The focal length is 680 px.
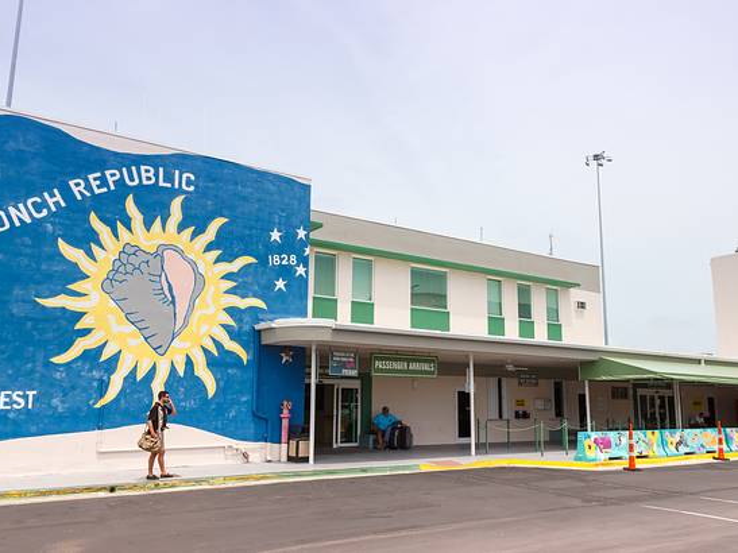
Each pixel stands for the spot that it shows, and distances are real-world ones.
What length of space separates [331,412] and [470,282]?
754 cm

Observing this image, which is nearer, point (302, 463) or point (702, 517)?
point (702, 517)

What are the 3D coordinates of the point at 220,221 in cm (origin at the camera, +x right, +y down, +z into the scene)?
(-396, -146, 1813)

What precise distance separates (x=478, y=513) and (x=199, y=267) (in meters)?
9.93

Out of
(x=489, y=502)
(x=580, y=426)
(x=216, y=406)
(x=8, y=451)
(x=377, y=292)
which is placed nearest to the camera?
(x=489, y=502)

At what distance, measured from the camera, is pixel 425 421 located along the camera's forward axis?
24.2 metres

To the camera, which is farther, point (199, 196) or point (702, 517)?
point (199, 196)

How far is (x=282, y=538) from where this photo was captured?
28.5ft

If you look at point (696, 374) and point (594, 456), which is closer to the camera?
point (594, 456)

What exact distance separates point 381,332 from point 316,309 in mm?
4097

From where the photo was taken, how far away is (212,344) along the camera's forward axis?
1739cm

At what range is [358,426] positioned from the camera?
23.0 m

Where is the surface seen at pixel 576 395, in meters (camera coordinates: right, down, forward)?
(9.21, 5.29, 29.77)

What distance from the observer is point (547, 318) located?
2855cm

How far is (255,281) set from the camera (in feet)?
60.7

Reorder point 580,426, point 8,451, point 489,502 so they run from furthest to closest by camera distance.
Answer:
point 580,426 → point 8,451 → point 489,502

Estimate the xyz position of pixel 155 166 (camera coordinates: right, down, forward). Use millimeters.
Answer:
(-5410, -2792, 17290)

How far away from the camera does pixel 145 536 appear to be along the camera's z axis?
28.9 ft

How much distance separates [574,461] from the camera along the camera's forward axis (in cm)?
1891

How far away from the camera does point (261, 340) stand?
1832 cm

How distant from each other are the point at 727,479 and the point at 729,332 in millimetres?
25552

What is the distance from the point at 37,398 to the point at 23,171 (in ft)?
16.7

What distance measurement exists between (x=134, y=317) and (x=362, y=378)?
29.8 feet
